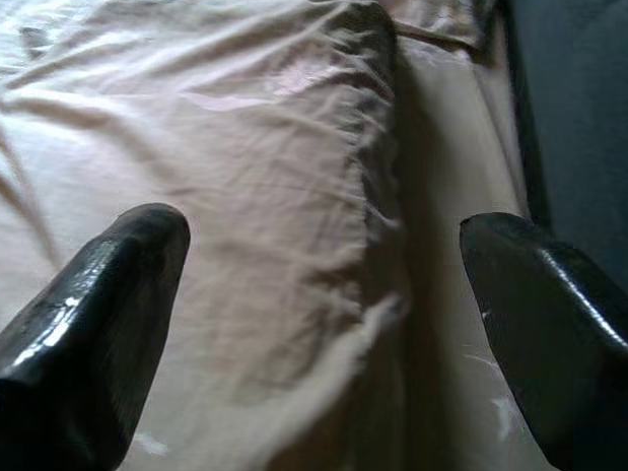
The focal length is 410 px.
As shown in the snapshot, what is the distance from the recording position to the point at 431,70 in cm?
51.3

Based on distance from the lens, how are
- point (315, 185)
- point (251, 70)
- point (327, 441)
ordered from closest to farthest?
point (327, 441) → point (315, 185) → point (251, 70)

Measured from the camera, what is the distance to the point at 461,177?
17.02 inches

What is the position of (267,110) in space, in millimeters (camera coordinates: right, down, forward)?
(-36, -97, 313)

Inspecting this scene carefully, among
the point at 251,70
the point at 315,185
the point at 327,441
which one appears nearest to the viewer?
the point at 327,441

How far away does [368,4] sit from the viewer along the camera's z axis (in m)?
0.39

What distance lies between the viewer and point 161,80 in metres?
0.36

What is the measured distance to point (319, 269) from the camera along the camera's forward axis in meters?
0.23

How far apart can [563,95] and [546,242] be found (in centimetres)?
36.6

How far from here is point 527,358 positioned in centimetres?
7.5

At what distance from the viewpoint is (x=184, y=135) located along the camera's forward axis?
1.011 ft

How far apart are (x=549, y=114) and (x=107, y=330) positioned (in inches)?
17.35

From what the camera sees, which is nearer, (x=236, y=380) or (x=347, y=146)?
(x=236, y=380)

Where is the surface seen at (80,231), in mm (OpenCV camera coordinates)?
(-145, -2, 253)

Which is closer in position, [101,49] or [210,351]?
[210,351]

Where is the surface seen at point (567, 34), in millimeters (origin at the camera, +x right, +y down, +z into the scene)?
(234, -186, 372)

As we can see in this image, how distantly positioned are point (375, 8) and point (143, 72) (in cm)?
23.3

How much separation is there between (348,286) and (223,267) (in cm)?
7.0

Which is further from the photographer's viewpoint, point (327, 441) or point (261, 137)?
point (261, 137)

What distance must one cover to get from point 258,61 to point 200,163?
125mm

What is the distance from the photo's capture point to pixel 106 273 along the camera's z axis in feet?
0.21

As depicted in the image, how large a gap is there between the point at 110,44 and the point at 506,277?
46.3 cm

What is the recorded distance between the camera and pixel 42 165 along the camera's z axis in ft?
0.97
